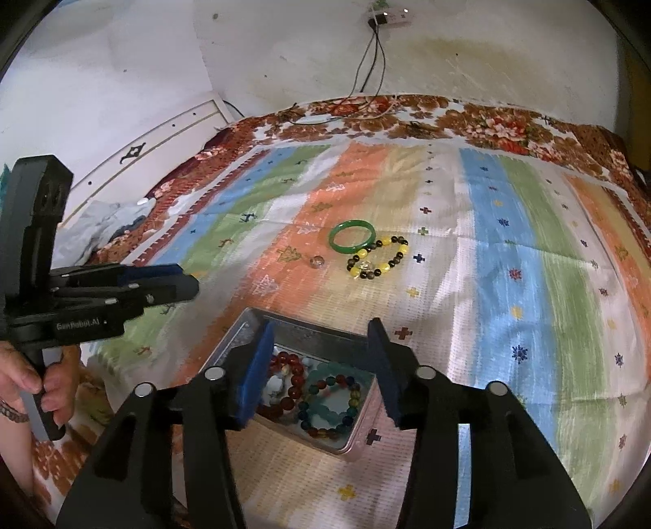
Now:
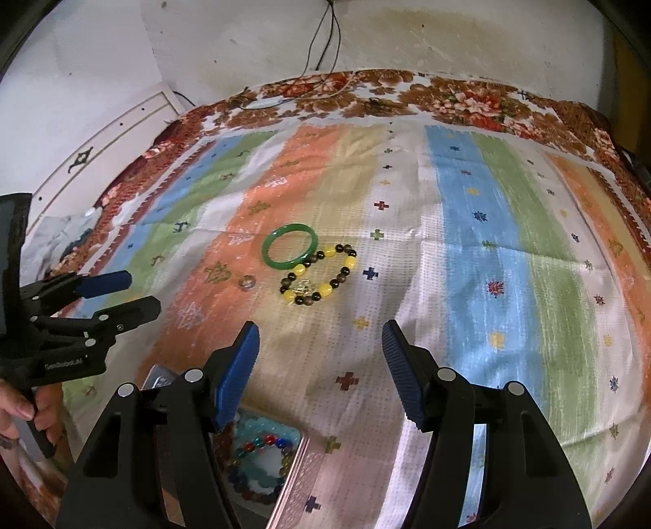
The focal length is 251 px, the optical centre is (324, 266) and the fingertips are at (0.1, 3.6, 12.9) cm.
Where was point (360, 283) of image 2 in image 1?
[411, 264]
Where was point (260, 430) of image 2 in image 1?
[332, 370]
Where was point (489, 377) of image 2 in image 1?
[512, 337]
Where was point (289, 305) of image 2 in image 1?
[355, 279]
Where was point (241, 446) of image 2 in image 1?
[314, 383]
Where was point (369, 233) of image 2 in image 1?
[416, 230]
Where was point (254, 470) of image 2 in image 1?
[322, 408]
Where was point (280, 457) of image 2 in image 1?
[348, 393]
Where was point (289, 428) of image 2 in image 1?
[357, 369]
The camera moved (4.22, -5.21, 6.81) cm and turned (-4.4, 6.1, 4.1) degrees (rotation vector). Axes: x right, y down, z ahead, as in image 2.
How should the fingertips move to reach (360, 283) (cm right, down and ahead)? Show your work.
Same point in image 1: (411, 264)
Lens distortion: small
Without the rotation = (411, 264) rotated by (4.4, -6.1, -4.1) degrees = (381, 240)
Disparity in y = 240 − 283 = -43 px
Pixels from centre = 240 − 266 = -26 px
Depth = (focal length × move down − pixels from centre × move ahead) ÷ disparity = (251 × (-5.21) − (-26) × 6.81) ÷ (-43) = (-1307.71 − (-177.06)) ÷ (-43) = -1130.65 ÷ (-43) = 26.3 cm
Right of the camera = (x − centre x) × depth ÷ focal length = (360 − 324) × 26.3 ÷ 251 = 3.8 cm
Down from the camera = (y − centre y) × depth ÷ focal length = (283 − 266) × 26.3 ÷ 251 = 1.8 cm
From the fingertips = (right, down, depth) − fingertips = (3.8, 1.8, 26.3) − (0.1, 3.6, 12.9) = (3.7, -1.8, 13.4) cm
Is that point where the fingertips would close? no
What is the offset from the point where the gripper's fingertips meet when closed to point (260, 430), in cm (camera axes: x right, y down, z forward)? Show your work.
Same point in image 1: (332, 370)
Lens distortion: too large to triangulate
Depth ≈ 17.3 cm
Right of the camera ≈ -5.4 cm
Down from the camera ≈ 13.8 cm
From the fingertips = (right, down, depth) − fingertips = (-5.4, 13.8, 17.3) − (0.1, 3.6, 12.9) = (-5.5, 10.2, 4.4) cm
Is that point where the fingertips would close? no
